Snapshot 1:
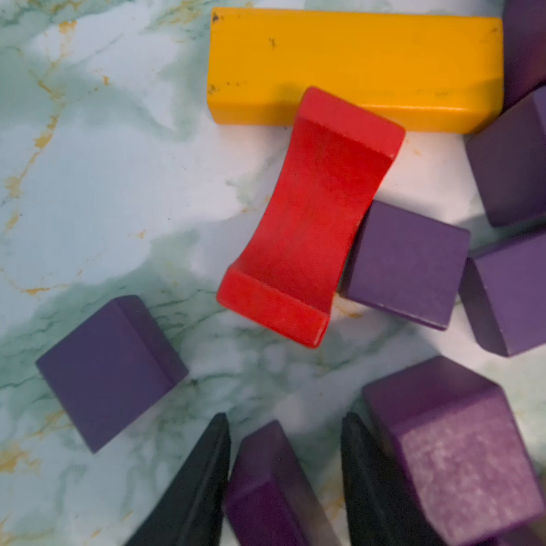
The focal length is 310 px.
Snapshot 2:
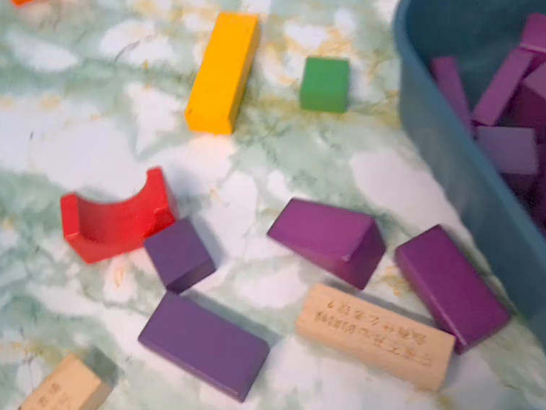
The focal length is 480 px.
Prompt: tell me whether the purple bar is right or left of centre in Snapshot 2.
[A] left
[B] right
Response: B

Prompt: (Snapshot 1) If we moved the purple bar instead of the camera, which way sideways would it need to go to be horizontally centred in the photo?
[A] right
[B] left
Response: B

